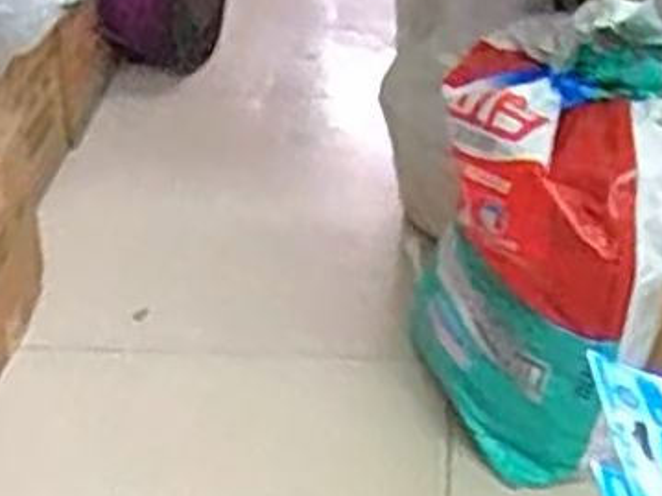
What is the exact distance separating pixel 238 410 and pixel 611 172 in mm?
574

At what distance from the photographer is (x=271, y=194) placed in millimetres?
2117

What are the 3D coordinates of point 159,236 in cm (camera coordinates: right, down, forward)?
(-27.1, -1.8, 210.0)

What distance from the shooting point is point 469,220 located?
1344 millimetres

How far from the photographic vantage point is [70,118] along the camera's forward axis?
2.149 meters

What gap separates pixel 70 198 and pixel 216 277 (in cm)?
29.6

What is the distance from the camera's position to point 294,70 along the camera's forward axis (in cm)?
260.7

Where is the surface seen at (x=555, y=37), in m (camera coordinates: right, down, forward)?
(0.255, -0.239, 1.453)

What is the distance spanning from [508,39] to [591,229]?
1.113 feet

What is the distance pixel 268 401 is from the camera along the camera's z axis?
61.80 inches

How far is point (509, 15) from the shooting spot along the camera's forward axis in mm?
1491

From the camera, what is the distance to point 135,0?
2.425 metres

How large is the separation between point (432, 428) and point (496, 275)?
22.9 centimetres

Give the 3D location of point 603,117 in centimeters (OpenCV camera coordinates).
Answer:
(27.5, -13.2, 128.9)

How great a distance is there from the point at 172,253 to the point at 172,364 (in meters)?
0.449

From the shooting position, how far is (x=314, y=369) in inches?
62.45

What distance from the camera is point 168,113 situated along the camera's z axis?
2207 mm
